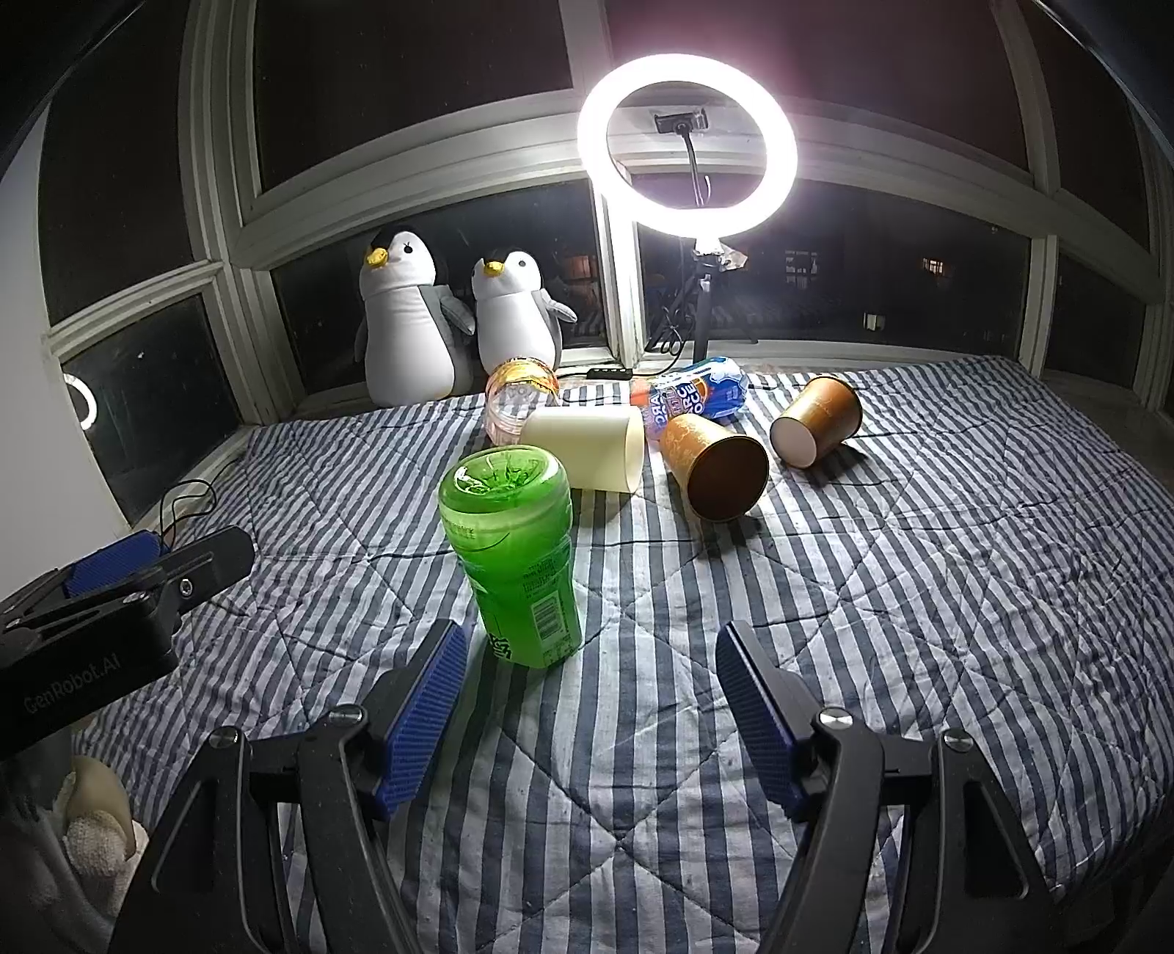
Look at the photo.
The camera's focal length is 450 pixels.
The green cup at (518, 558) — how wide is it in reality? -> roughly 5.6 centimetres
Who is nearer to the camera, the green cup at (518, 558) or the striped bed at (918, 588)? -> the green cup
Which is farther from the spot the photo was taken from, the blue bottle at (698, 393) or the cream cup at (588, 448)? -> the blue bottle
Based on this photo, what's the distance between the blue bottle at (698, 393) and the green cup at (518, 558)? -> roughly 31.3 centimetres
